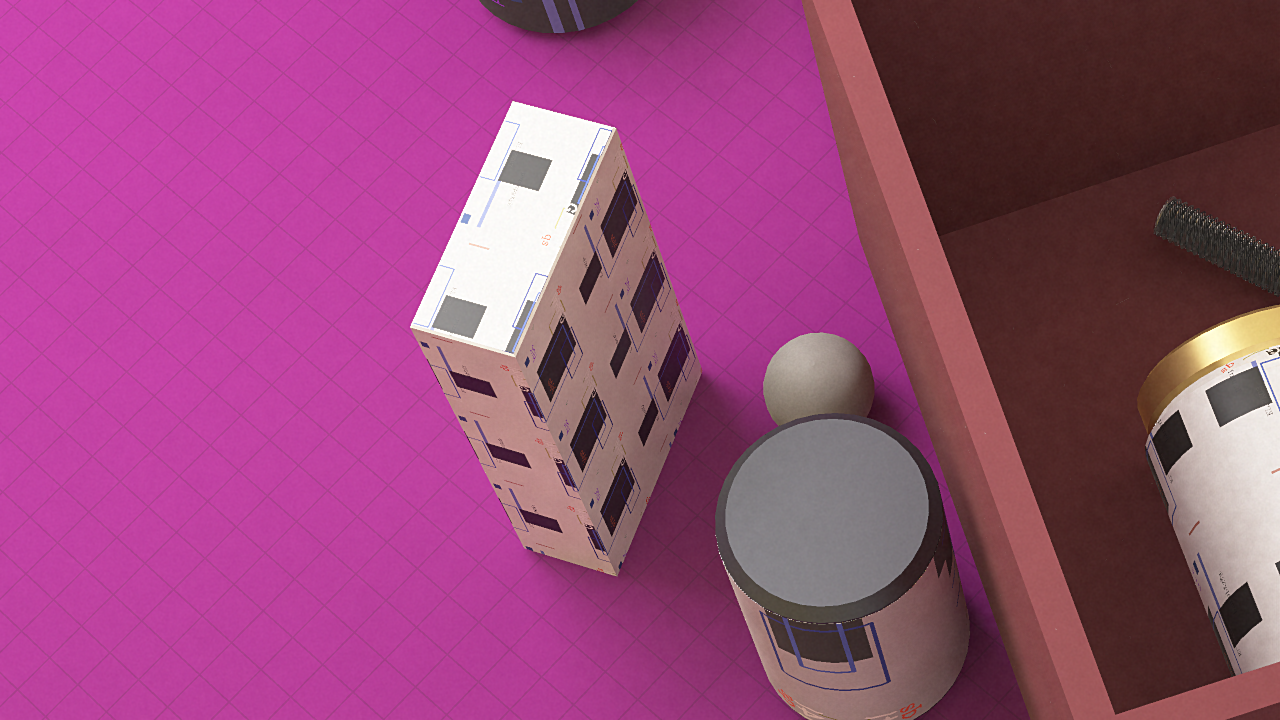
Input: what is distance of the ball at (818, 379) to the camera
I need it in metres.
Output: 1.178m
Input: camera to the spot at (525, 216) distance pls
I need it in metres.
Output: 1.064m
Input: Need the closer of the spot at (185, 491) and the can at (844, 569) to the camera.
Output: The can at (844, 569)
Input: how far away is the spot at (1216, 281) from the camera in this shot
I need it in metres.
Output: 1.207m
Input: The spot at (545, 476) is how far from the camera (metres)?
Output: 1.132m
